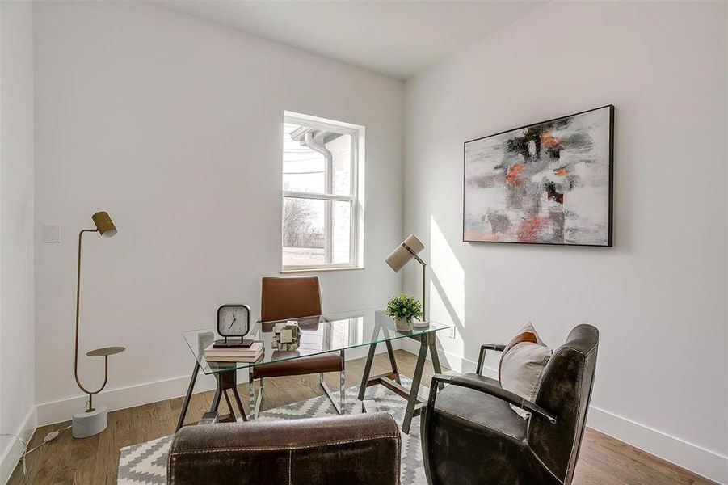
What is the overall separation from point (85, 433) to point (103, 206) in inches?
56.5

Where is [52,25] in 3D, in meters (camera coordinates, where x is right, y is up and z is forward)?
(-1.99, 1.38, 2.45)

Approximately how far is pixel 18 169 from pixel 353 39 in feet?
8.20

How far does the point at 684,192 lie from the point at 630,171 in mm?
299

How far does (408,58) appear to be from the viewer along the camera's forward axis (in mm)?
3580

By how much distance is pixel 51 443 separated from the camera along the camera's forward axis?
2230 mm

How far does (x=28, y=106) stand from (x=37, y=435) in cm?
198

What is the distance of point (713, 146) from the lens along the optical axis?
6.50ft

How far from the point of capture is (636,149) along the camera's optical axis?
7.48 feet

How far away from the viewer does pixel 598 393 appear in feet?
8.12

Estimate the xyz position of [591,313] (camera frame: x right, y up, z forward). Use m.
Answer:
(1.48, -0.46, 2.51)

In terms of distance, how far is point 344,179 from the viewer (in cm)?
394

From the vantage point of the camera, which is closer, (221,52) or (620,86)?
(620,86)

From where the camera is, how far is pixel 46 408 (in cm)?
245

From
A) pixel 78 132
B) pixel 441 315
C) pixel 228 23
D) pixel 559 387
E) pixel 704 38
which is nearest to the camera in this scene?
pixel 559 387

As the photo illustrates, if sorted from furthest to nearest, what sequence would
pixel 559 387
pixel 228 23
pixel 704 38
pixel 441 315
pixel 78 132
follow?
pixel 441 315 → pixel 228 23 → pixel 78 132 → pixel 704 38 → pixel 559 387

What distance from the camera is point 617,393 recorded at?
7.80 feet

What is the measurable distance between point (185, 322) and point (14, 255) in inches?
46.0

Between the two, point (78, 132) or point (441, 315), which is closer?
point (78, 132)

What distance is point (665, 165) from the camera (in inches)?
85.3

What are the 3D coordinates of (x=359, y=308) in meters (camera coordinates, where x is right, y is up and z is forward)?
(-0.05, -0.65, 3.81)

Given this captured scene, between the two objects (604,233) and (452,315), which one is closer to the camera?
(604,233)

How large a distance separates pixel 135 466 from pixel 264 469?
1738 millimetres
